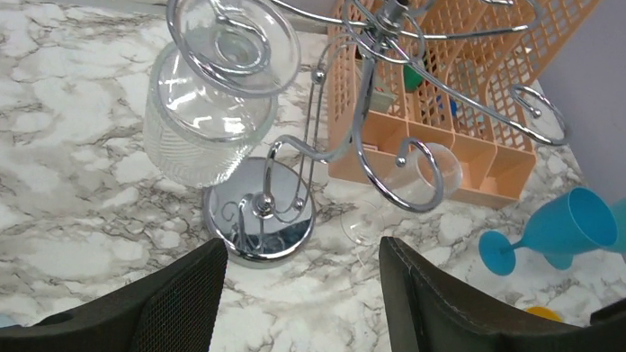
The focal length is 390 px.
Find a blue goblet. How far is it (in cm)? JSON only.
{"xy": [570, 228], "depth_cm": 48.0}
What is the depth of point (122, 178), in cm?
45.9
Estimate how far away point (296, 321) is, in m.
0.469
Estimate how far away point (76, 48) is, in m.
0.501
